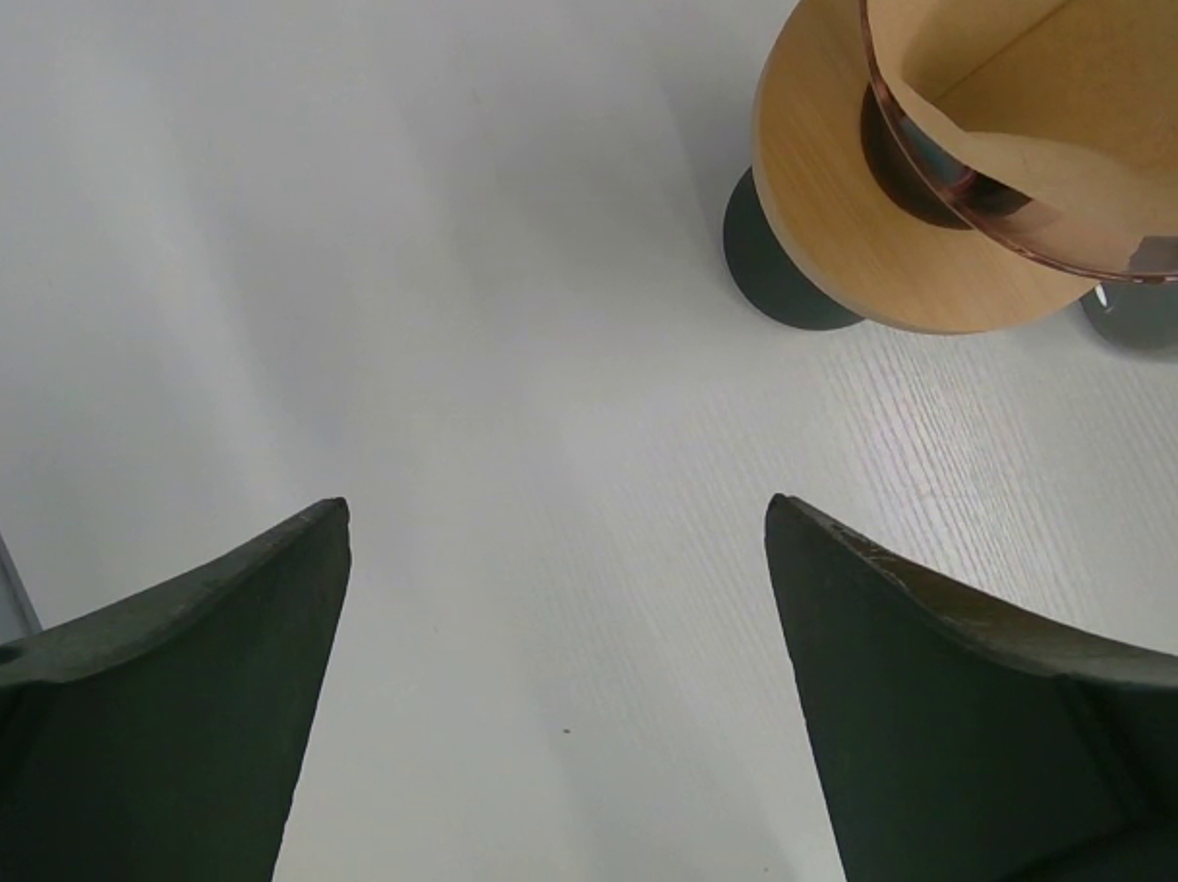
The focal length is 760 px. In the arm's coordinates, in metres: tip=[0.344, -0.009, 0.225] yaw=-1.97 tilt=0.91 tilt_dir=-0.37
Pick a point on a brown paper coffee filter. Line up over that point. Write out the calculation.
Brown paper coffee filter: at (1033, 60)
Where the gripper would land: (580, 471)
Offset right in the image ≈ 0.127 m
Offset up in the image ≈ 0.114 m
Image right, in the arm's axes = (cos(yaw), sin(yaw)) = (cos(-1.97), sin(-1.97)) = (-0.389, -0.921)
Image up, in the arm's axes = (-sin(yaw), cos(yaw)) = (0.921, -0.389)
Move = offset right * image right + offset up * image up = 0.127 * (-0.389, -0.921) + 0.114 * (0.921, -0.389) = (0.056, -0.161) m
Target = tip + move = (0.344, -0.009) + (0.056, -0.161) = (0.400, -0.170) m
Length of the move = sqrt(0.056^2 + (-0.161)^2) = 0.170 m
Lined up before the move (within 0.02 m)? 0.170 >= 0.02, so no
